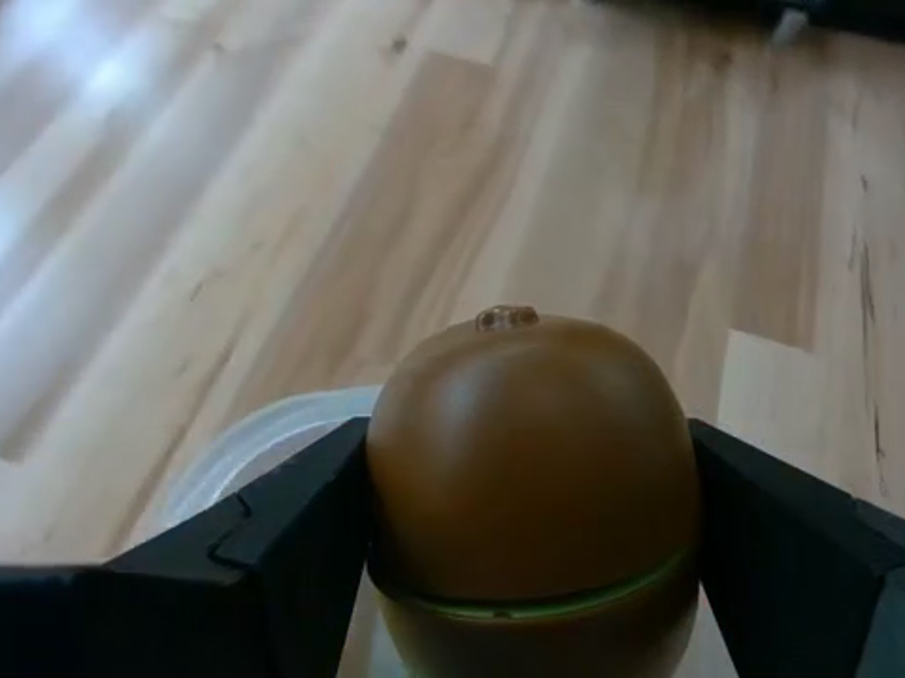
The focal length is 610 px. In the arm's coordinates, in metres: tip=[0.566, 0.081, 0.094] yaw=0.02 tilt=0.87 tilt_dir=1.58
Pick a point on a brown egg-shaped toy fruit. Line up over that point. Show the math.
Brown egg-shaped toy fruit: pixel (534, 452)
Spot straight below the gripper: (537, 449)
Gap right in the picture: about -0.003 m
Gap up in the picture: about -0.010 m
Picture right, in the arm's axes = (cos(yaw), sin(yaw)) = (cos(0.02), sin(0.02)) = (1.000, 0.020)
Picture up, in the arm's axes = (-sin(yaw), cos(yaw)) = (-0.020, 1.000)
Move = gap right * picture right + gap up * picture up = -0.003 * (1.000, 0.020) + (-0.010) * (-0.020, 1.000) = (-0.003, -0.010) m
New position = tip + move = (0.566, 0.081) + (-0.003, -0.010) = (0.563, 0.071) m
Distance to move = sqrt((-0.003)^2 + (-0.010)^2) = 0.010 m
Lined up to begin with (within 0.02 m)? 0.010 < 0.02, so yes
